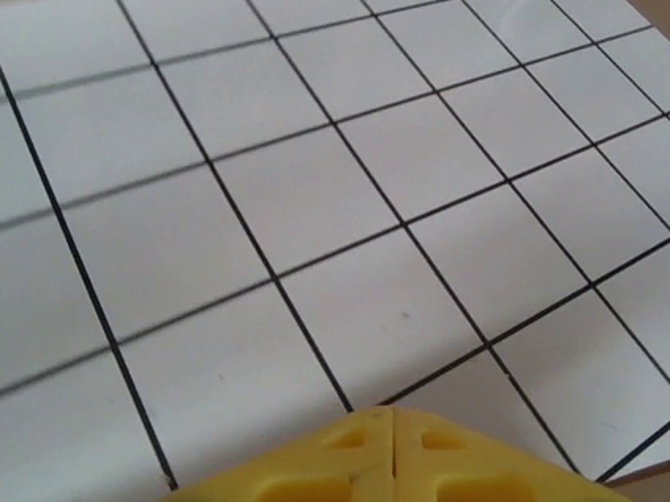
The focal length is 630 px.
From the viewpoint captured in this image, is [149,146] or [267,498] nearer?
[267,498]

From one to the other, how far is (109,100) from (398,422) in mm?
419

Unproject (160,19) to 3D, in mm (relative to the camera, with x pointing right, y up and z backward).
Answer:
(-139, 185, -498)

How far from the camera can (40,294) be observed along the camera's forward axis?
367 millimetres

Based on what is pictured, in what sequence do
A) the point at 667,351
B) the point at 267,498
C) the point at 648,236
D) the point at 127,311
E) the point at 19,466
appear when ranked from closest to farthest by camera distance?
the point at 267,498 < the point at 19,466 < the point at 127,311 < the point at 667,351 < the point at 648,236

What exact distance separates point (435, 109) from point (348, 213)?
13.3cm

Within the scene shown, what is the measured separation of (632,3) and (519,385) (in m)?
0.534

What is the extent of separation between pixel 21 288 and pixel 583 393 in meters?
0.342

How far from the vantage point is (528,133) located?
502 millimetres

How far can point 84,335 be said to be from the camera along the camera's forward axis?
360 millimetres

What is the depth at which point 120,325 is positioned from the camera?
1.199 feet

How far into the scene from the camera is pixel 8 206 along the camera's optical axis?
1.288ft

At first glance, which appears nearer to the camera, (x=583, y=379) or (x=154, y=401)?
(x=154, y=401)

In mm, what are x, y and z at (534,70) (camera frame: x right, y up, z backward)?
(181, 164, -546)

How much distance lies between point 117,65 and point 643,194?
422 mm

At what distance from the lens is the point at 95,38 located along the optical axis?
18.71 inches

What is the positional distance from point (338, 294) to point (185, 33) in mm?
252

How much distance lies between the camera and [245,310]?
0.383m

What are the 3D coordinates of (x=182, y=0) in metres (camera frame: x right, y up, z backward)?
(-0.126, 0.207, -0.513)

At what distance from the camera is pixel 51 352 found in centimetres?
35.2

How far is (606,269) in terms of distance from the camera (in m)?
0.443

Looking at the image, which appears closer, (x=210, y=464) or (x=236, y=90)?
(x=210, y=464)

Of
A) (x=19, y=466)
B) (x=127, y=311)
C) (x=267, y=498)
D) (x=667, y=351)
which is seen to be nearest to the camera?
(x=267, y=498)
